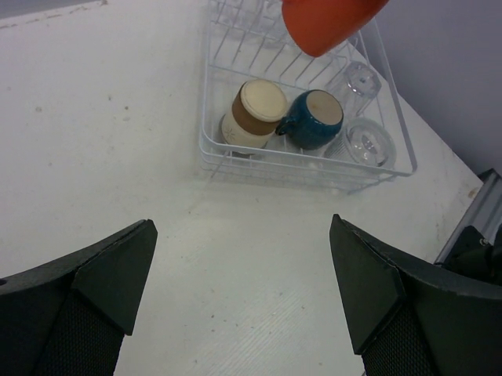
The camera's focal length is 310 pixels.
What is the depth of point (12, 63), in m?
0.410
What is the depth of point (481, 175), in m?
0.692
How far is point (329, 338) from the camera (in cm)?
40.3
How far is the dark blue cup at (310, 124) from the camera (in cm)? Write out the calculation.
True span ≈ 9.4 cm
Edges: (297, 145), (330, 94)
Apparent span = √((330 − 297)² + (145 − 94)²) = 61 px
Distance from the camera = focal length × true span ÷ apparent span = 310 × 9.4 ÷ 61 = 47.8 cm
